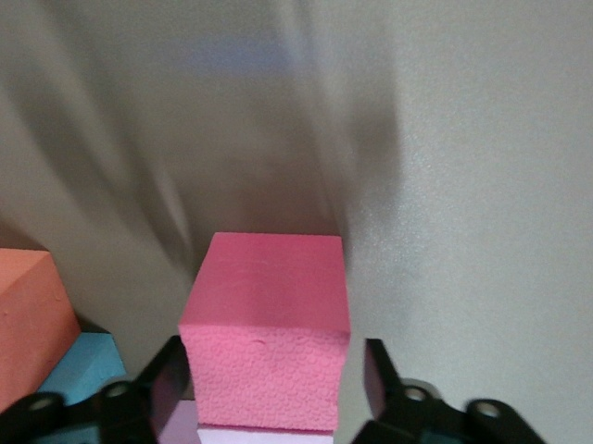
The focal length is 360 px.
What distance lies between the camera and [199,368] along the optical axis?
132 millimetres

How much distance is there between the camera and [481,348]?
20.3cm

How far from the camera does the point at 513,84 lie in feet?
0.434

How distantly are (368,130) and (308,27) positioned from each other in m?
0.044

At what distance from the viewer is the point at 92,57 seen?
0.441 ft

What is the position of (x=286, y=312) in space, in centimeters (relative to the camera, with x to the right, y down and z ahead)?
(-0.4, 3.0, 12.6)

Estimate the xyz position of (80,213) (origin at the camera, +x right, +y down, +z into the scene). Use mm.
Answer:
(-105, -6, 171)

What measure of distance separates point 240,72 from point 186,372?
4.86 inches

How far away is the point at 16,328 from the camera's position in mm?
166

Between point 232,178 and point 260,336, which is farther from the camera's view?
point 232,178

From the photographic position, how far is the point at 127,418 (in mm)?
90

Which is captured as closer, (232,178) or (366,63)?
(366,63)

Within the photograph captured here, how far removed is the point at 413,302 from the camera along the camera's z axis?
0.618 feet

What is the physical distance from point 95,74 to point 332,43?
0.091 m

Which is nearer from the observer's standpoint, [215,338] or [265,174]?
[215,338]

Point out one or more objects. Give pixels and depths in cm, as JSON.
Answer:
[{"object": "red block", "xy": [270, 324], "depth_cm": 12.1}]

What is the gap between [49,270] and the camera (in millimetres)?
184
